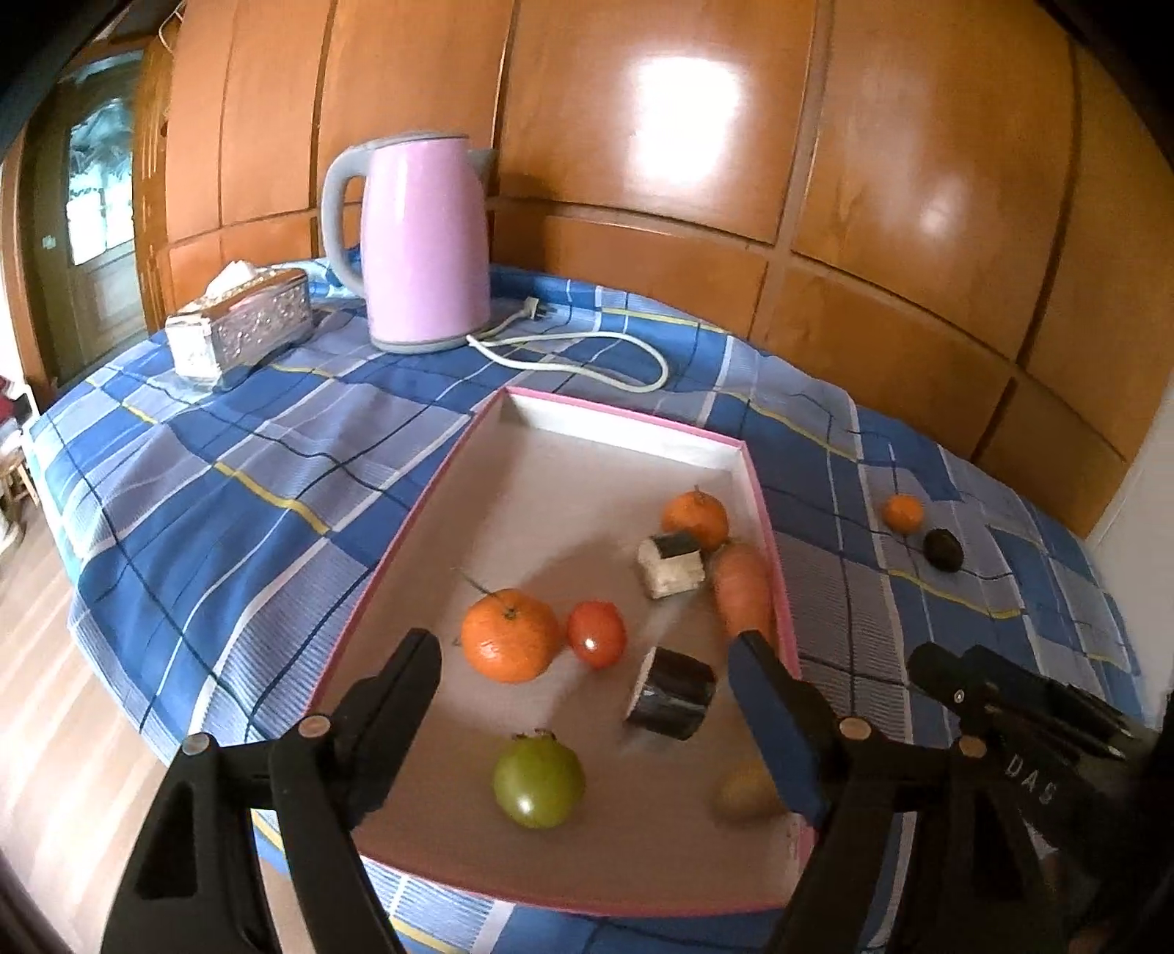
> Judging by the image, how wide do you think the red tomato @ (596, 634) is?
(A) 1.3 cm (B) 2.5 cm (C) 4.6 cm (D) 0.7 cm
B
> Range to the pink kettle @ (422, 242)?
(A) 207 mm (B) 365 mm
B
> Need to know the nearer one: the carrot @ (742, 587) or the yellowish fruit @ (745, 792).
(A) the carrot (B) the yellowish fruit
B
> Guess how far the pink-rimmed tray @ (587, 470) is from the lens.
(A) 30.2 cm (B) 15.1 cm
A
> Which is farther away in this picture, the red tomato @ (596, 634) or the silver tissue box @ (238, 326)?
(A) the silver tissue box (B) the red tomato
A
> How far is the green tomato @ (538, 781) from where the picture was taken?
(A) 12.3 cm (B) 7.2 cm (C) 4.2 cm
A
